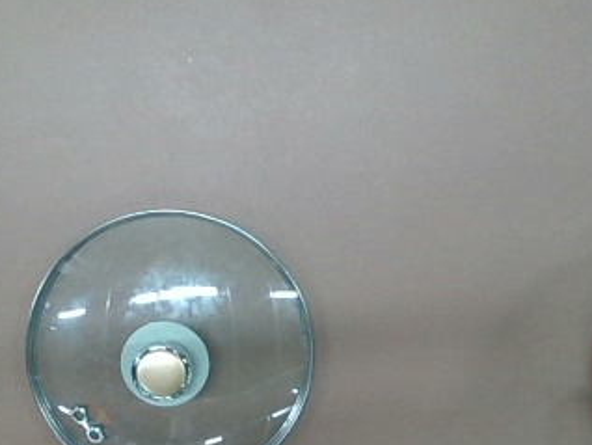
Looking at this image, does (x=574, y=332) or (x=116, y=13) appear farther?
(x=574, y=332)

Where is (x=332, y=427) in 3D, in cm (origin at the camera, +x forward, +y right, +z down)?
(60.3, 3.1, 17.4)

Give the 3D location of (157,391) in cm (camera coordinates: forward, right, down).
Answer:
(54.7, -10.8, 13.2)

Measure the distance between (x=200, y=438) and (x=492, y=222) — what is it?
0.301m

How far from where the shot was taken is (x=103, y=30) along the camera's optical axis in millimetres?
574

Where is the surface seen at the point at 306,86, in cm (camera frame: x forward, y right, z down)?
(58.8, 0.7, -10.5)

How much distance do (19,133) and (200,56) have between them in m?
0.156

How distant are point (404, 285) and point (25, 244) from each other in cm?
31.4

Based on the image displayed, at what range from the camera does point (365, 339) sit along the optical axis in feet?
1.973

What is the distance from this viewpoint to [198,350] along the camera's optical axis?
57.5 centimetres

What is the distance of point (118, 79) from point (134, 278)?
0.159 m

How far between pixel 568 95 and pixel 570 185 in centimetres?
7.0

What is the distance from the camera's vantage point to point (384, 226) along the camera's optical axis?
59.8cm

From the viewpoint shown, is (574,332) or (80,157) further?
(574,332)

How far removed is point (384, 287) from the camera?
1.970ft

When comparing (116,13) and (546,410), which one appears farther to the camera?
(546,410)

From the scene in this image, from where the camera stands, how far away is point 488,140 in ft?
1.971

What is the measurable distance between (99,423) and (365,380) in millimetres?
229

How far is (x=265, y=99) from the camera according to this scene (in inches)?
23.06

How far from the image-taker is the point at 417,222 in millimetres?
600

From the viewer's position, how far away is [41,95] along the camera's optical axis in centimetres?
57.2
